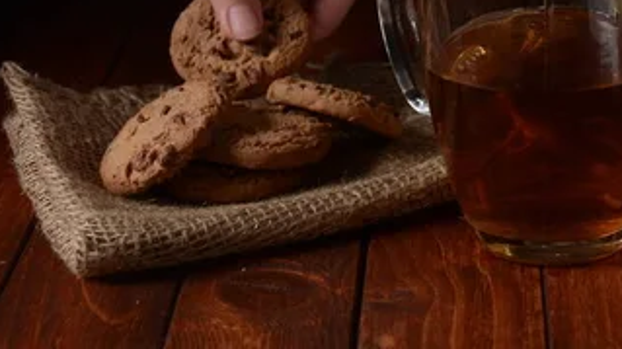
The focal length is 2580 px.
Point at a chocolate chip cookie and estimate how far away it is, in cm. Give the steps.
Location: (240, 55)
Edges: (170, 51), (309, 32)
Size in the image = √((309 - 170)² + (51 - 32)²) = 140 px
Real size ≈ 5.4 cm
Distance = focal length × real size / size in the image = 2580 × 5.4 / 140 = 99.5 cm
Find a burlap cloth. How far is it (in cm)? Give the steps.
Location: (197, 231)
Edges: (18, 176), (447, 188)
Size in the image = √((447 - 18)² + (188 - 176)²) = 429 px
Real size ≈ 15.0 cm
Distance = focal length × real size / size in the image = 2580 × 15.0 / 429 = 90.2 cm
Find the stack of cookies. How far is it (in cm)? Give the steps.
Location: (238, 112)
Edges: (102, 170), (359, 92)
Size in the image = √((359 - 102)² + (170 - 92)²) = 269 px
Real size ≈ 9.6 cm
Distance = focal length × real size / size in the image = 2580 × 9.6 / 269 = 92.1 cm
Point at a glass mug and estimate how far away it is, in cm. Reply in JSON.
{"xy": [537, 78], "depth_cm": 84.5}
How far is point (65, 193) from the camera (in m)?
0.90
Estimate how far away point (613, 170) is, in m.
0.85
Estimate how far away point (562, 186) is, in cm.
85.3
